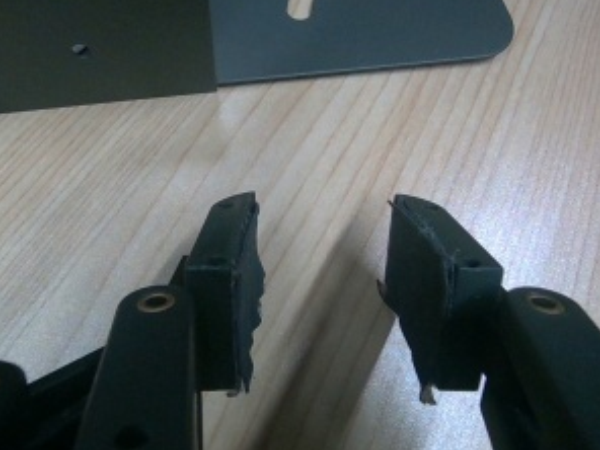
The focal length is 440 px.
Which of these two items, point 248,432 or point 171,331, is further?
point 248,432

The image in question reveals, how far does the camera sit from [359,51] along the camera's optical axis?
0.137 meters

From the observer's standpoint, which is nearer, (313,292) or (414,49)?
(313,292)

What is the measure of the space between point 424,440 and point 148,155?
0.323 ft

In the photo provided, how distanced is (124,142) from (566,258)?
0.124 metres

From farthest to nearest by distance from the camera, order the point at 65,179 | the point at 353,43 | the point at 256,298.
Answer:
the point at 353,43
the point at 65,179
the point at 256,298

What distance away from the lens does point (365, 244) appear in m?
0.116

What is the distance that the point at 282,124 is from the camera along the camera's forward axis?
0.415 ft

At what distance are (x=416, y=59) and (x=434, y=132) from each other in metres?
0.025

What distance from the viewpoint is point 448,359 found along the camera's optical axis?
0.069m

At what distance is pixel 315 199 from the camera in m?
0.119

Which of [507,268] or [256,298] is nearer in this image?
[256,298]

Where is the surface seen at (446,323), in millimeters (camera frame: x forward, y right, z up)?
(66, 22, -14)

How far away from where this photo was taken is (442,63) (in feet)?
0.461

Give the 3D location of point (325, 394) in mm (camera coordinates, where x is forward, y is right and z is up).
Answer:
(101, 6, -39)

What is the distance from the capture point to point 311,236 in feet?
0.377

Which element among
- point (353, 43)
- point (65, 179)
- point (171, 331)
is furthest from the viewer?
point (353, 43)

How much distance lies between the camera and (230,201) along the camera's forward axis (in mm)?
92

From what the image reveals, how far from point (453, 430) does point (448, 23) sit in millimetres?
122

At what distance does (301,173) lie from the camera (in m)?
0.121

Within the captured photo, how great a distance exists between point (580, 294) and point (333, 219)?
0.067 meters

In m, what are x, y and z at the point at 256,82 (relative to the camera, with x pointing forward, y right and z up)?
(0.130, -0.013, 0.043)

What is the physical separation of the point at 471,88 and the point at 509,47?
2.4 cm
